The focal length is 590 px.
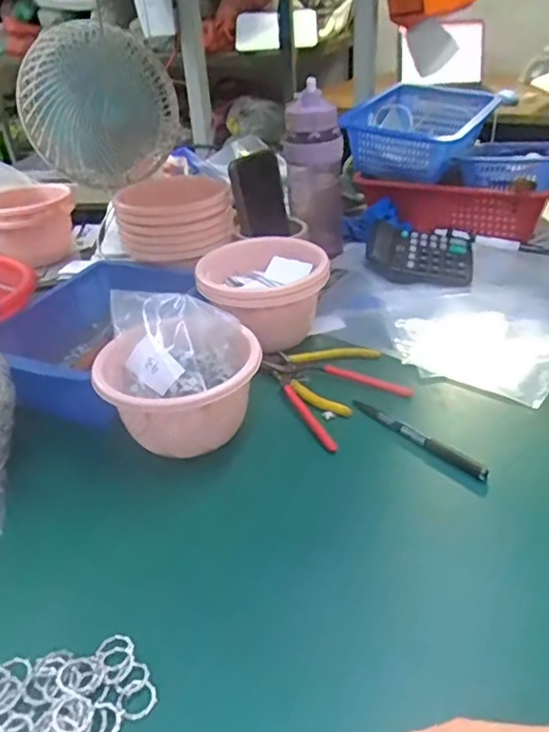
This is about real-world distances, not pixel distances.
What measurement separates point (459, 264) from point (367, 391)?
1.020 feet

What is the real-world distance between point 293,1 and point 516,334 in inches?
69.18

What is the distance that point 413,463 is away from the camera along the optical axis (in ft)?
1.713

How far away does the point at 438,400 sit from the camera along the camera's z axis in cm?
60.1

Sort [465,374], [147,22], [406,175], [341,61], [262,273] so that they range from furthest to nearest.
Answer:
[341,61]
[147,22]
[406,175]
[262,273]
[465,374]

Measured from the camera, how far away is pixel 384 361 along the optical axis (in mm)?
654

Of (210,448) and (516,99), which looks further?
(516,99)

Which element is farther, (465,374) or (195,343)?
(465,374)

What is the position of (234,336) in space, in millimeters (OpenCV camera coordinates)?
(-38, -28, 557)

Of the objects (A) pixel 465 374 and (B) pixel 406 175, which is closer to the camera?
(A) pixel 465 374

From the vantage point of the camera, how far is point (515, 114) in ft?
6.738

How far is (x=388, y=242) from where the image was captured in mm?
852

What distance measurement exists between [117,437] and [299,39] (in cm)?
190.2

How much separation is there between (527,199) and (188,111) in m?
0.663

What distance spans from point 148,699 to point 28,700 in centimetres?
7.4

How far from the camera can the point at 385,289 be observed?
774 millimetres

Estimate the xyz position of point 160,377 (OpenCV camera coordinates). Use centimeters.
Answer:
(-10.7, 1.1, 55.5)

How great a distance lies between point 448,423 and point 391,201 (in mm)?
493

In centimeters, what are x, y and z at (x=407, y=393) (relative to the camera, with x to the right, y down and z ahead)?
(13.9, 2.9, 61.3)

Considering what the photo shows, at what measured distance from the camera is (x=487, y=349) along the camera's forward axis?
0.657 metres

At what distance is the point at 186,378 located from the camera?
0.554 m

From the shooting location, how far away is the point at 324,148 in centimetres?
77.3

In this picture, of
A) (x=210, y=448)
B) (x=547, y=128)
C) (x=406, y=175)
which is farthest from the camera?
(x=547, y=128)
